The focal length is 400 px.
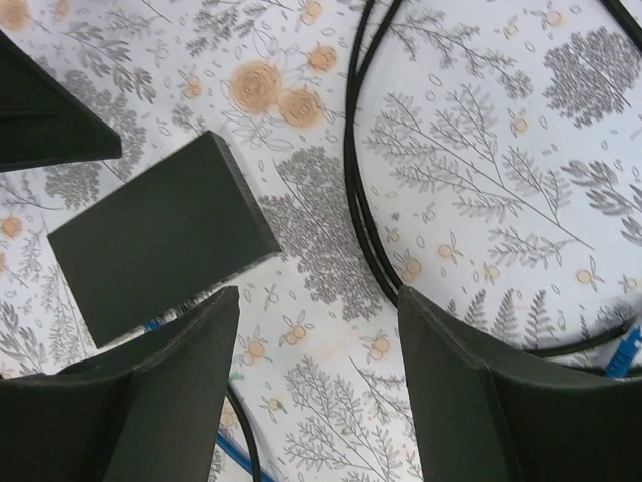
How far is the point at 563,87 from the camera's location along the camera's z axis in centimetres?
25.6

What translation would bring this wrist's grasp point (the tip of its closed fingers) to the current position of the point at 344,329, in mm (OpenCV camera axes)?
(18, 42, 136)

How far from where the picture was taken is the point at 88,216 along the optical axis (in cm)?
29.9

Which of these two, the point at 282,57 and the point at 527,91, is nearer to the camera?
the point at 527,91

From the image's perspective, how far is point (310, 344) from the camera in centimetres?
29.0

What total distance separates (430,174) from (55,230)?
288 millimetres

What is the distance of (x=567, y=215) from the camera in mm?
256

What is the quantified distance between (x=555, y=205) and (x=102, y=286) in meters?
0.33

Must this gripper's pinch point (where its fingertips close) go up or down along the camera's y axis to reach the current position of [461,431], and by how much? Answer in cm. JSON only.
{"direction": "down", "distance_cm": 1.9}

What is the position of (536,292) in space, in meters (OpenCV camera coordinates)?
(0.142, 0.031, 0.259)

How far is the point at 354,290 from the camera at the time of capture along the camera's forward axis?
0.930 feet

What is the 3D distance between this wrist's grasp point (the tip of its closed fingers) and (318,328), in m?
0.15

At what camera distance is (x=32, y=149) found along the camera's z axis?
182 mm

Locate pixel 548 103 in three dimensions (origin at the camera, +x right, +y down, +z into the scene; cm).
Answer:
(15.0, -9.3, 25.8)

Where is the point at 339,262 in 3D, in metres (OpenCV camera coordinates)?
(0.013, 0.012, 0.286)

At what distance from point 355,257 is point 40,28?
0.34m

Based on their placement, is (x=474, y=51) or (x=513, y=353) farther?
(x=474, y=51)

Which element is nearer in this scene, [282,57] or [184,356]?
[184,356]

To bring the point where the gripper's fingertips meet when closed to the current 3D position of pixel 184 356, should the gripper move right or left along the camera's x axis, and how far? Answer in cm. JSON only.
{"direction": "left", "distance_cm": 3.0}

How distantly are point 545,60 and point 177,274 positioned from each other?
0.29m

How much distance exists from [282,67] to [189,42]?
0.08m

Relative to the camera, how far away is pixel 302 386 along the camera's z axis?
0.29 m

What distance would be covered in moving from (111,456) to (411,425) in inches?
9.86

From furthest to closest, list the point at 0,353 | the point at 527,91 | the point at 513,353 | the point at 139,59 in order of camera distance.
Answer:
1. the point at 0,353
2. the point at 139,59
3. the point at 527,91
4. the point at 513,353

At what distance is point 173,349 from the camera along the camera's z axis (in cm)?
8.6

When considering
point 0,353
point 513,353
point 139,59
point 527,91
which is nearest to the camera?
point 513,353

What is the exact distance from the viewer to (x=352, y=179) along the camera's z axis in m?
0.28
